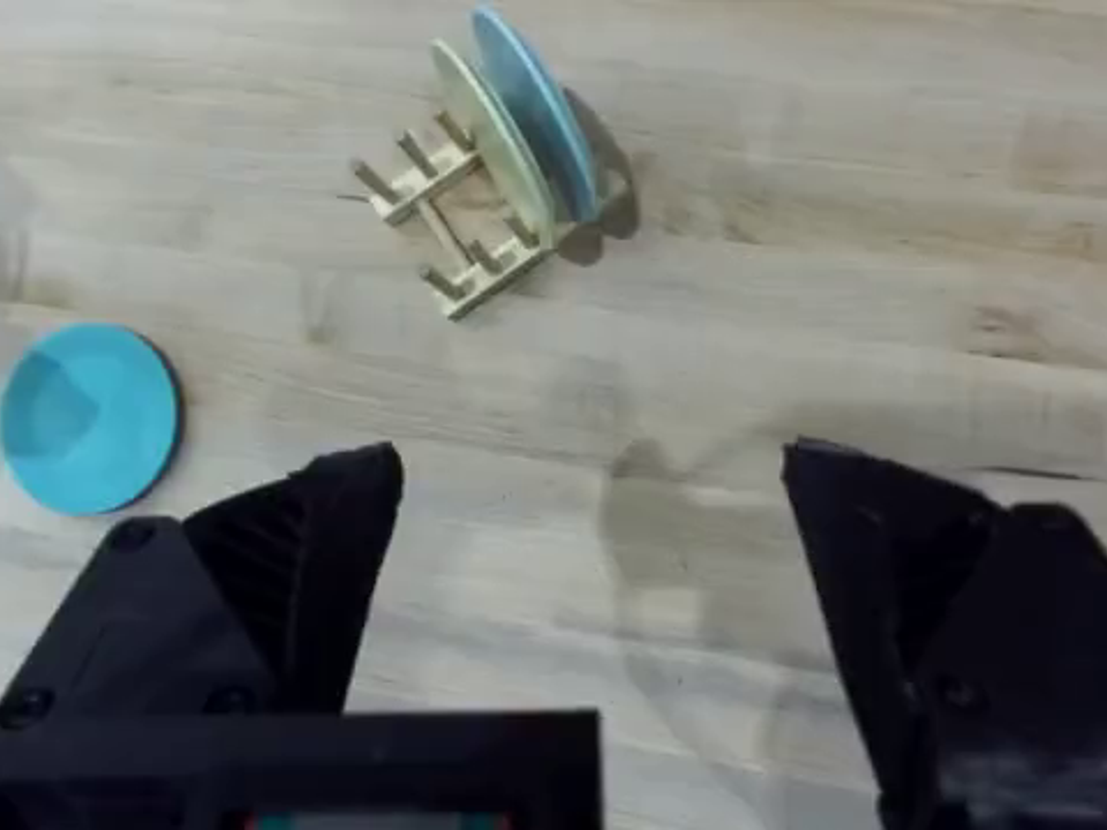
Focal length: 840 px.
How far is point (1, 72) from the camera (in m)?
0.538
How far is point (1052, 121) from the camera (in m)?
0.450
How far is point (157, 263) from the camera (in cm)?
51.4
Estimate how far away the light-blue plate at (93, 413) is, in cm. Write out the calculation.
Real span ≈ 11.5 cm
Edges: (89, 323), (89, 512)
Span in the image = 512 - 323 = 189 px
Depth = focal length * real span / span in the image = 840 * 11.5 / 189 = 51.1 cm
